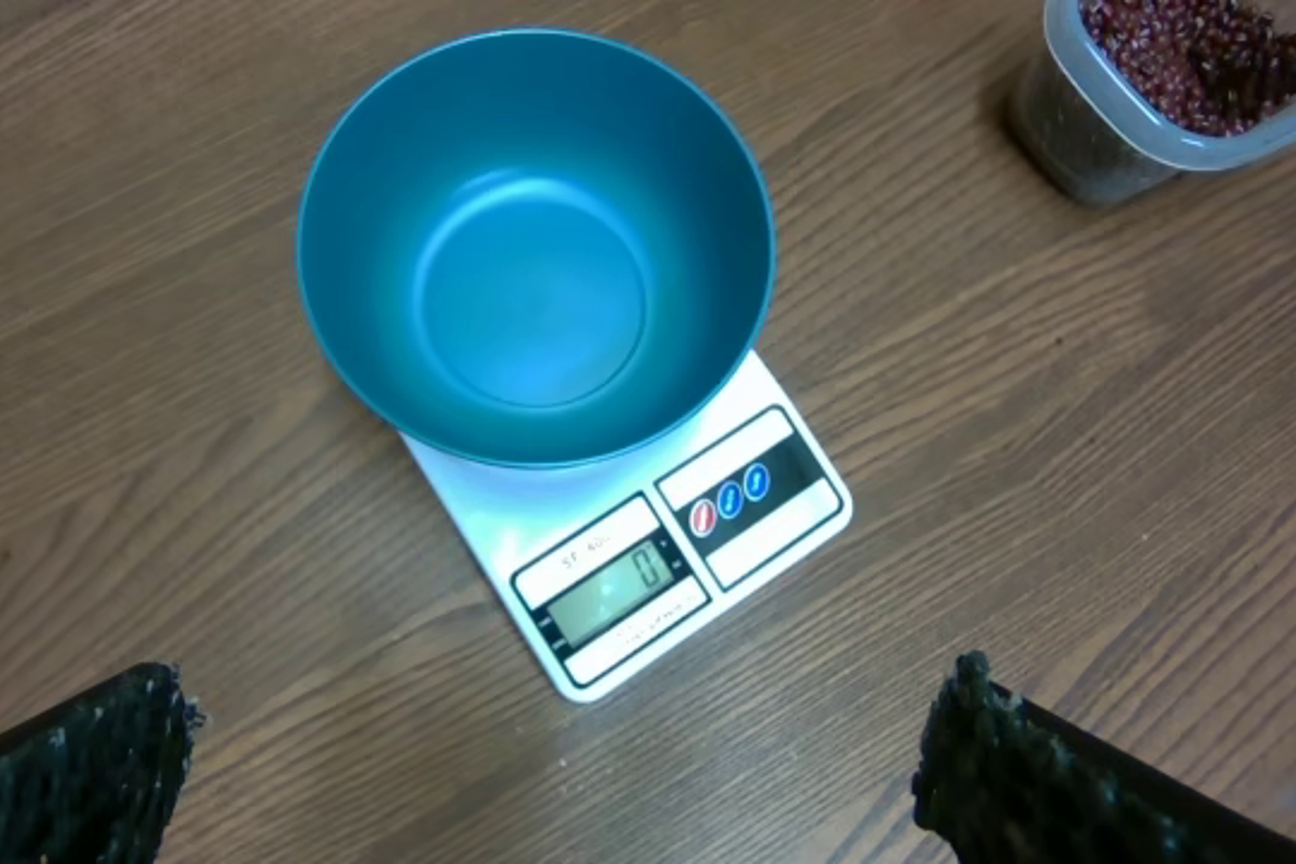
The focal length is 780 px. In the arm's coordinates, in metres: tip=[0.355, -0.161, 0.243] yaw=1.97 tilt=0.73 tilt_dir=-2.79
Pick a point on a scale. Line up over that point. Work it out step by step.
Scale: at (627, 543)
Going straight down, the gripper lands at: (541, 670)
Gap right in the image ≈ 0.036 m
Gap up in the image ≈ 0.051 m
Image right, in the arm's axes = (cos(yaw), sin(yaw)) = (cos(1.97), sin(1.97)) = (-0.389, 0.921)
Image up, in the arm's axes = (-sin(yaw), cos(yaw)) = (-0.921, -0.389)
Move = gap right * image right + gap up * image up = 0.036 * (-0.389, 0.921) + 0.051 * (-0.921, -0.389) = (-0.061, 0.013) m
New position = tip + move = (0.355, -0.161) + (-0.061, 0.013) = (0.294, -0.148) m
Length of the move = sqrt((-0.061)^2 + 0.013^2) = 0.062 m
Lined up before the move (within 0.02 m)? 0.062 >= 0.02, so no
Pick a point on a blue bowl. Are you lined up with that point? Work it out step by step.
Blue bowl: at (536, 219)
Going straight down, the gripper lands at: (541, 670)
Gap right in the image ≈ -0.006 m
Gap up in the image ≈ 0.190 m
Image right, in the arm's axes = (cos(yaw), sin(yaw)) = (cos(1.97), sin(1.97)) = (-0.389, 0.921)
Image up, in the arm's axes = (-sin(yaw), cos(yaw)) = (-0.921, -0.389)
Move = gap right * image right + gap up * image up = -0.006 * (-0.389, 0.921) + 0.190 * (-0.921, -0.389) = (-0.173, -0.079) m
New position = tip + move = (0.355, -0.161) + (-0.173, -0.079) = (0.182, -0.240) m
Length of the move = sqrt((-0.173)^2 + (-0.079)^2) = 0.190 m
Lined up (within 0.02 m)? 0.190 >= 0.02, so no
